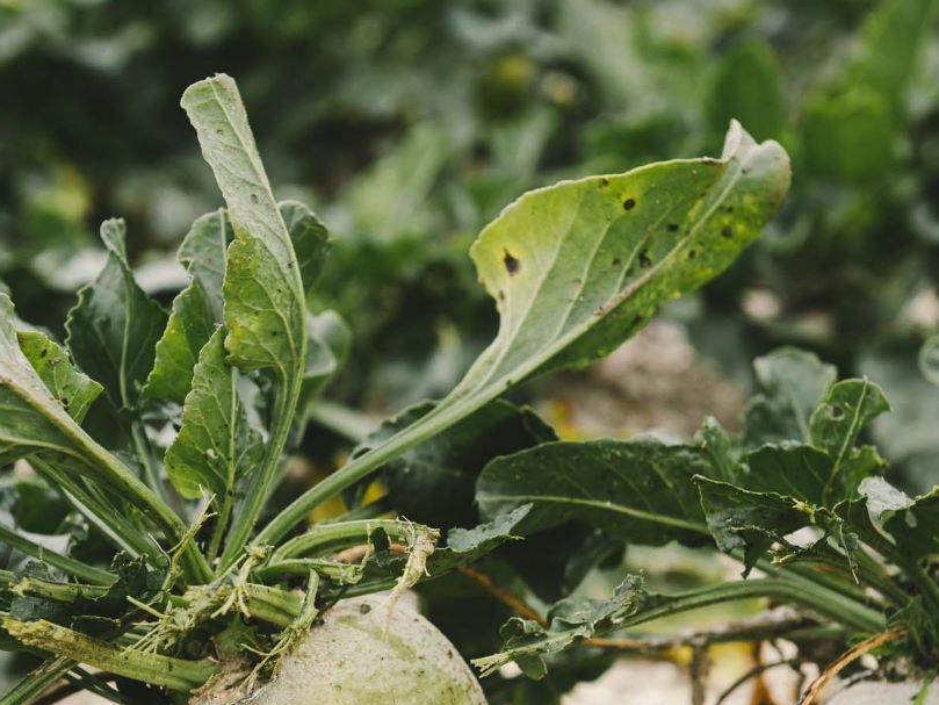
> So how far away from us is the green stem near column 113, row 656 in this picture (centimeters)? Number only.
73.0
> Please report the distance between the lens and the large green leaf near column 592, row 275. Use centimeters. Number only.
79.0
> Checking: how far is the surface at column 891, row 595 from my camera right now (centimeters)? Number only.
80.4
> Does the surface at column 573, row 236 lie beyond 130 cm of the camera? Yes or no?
no
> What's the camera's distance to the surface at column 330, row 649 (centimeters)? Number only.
75.0
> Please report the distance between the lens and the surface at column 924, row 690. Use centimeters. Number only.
78.9
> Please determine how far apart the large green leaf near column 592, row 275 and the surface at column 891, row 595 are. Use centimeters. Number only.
15.9
